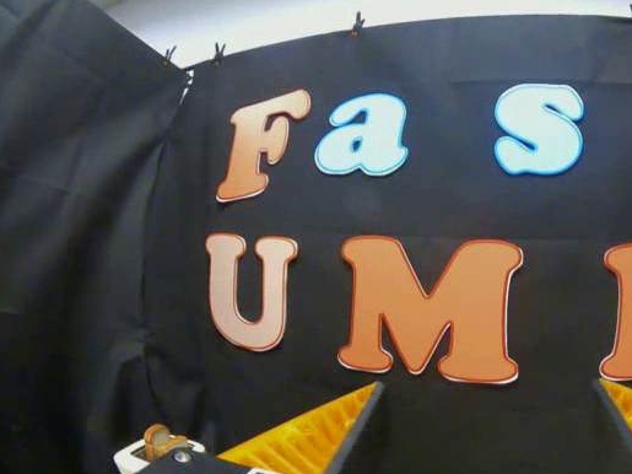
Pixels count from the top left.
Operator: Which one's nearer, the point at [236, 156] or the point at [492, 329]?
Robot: The point at [492, 329].
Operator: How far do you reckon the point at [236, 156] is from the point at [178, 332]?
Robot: 56.7 centimeters.
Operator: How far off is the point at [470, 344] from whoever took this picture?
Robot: 63.6 centimeters.
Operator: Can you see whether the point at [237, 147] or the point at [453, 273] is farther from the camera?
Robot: The point at [237, 147].
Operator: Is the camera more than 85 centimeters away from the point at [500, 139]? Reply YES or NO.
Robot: NO.
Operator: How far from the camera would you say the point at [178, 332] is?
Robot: 109.2 centimeters.
